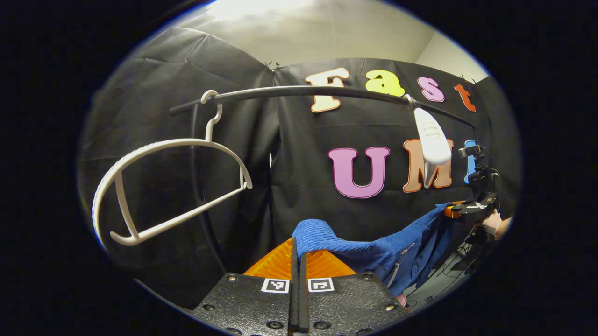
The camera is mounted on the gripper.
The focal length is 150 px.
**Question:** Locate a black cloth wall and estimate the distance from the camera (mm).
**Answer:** (x=299, y=154), 794 mm

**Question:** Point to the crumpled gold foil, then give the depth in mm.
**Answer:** not in the image

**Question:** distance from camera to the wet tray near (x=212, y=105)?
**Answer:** wet tray not visible

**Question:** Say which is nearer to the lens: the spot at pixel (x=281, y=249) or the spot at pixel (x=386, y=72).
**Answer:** the spot at pixel (x=281, y=249)

